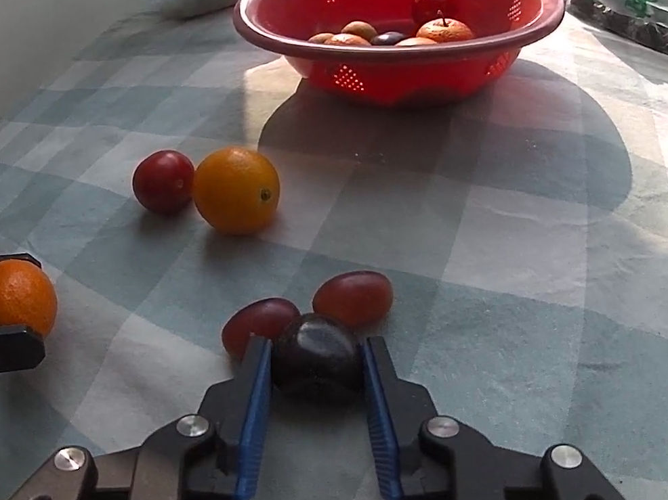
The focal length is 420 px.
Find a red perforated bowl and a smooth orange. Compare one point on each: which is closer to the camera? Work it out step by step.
Red perforated bowl: pixel (511, 7), depth ~ 22.1 cm
Smooth orange: pixel (236, 185), depth ~ 15.8 cm
Compare the depths: 15.8 < 22.1
Answer: smooth orange
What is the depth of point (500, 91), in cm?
21.3
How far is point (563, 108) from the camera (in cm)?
19.6
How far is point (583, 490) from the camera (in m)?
0.05
